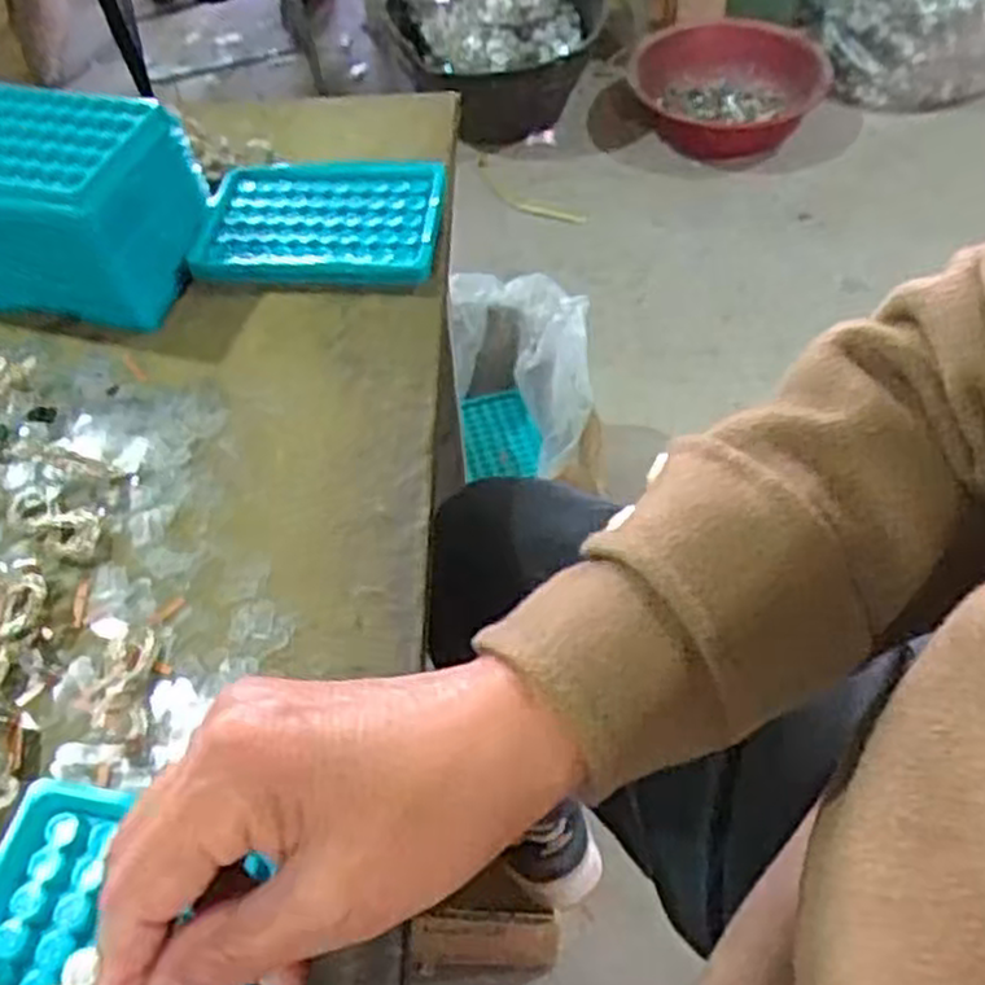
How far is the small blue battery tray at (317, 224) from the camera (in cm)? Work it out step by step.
Edge pixels: (203, 226), (440, 224)
True size ≈ 13.4 cm
Size in pixels = √((440 − 203)² + (226 − 224)²) = 237 px
Focal length ≈ 980 px
Depth = focal length × true size / size in pixels = 980 × 13.4 / 237 = 55.4 cm
